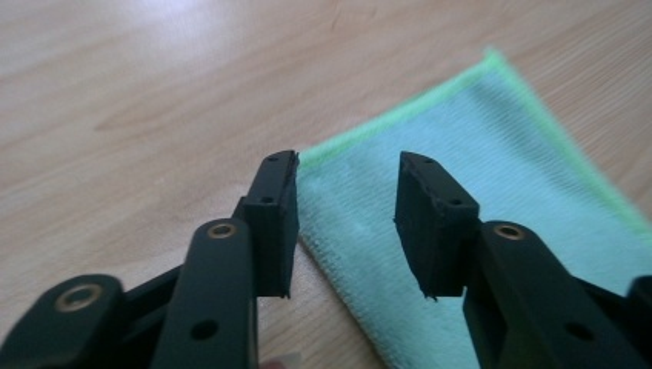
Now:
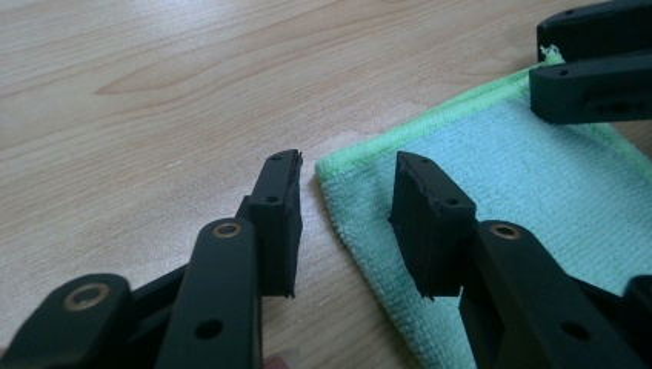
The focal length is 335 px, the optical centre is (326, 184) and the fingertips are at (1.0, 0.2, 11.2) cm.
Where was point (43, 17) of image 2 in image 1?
[51, 72]
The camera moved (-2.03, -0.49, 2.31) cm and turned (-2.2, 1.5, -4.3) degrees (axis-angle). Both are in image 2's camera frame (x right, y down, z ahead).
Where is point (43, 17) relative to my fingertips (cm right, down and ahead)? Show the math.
Match in image 1: (51, 72)
Lens distortion: small
Without the rotation = (51, 72) rotated by (2.2, -1.5, 4.3) degrees = (42, 33)
Parallax in y = 33 − 17 = 16 px
Pixels from centre = 33 − 184 = -151 px
Depth = (focal length × move down − pixels from centre × move ahead) / parallax = (335 × (-0.49) − (-151) × 2.31) / 16 = (-164.15 − (-348.81)) / 16 = 184.66 / 16 = 11.5 cm
Right of the camera = (x − centre x) × depth / focal length = (43 − 326) × 11.5 / 335 = -9.7 cm
Down from the camera = (y − centre y) × depth / focal length = (17 − 184) × 11.5 / 335 = -5.7 cm
From the fingertips = (right, down, depth) − fingertips = (-9.7, -5.7, 11.5) − (1.0, 0.2, 11.2) = (-10.7, -5.9, 0.3) cm
Would closing now pinch that exact spot? no
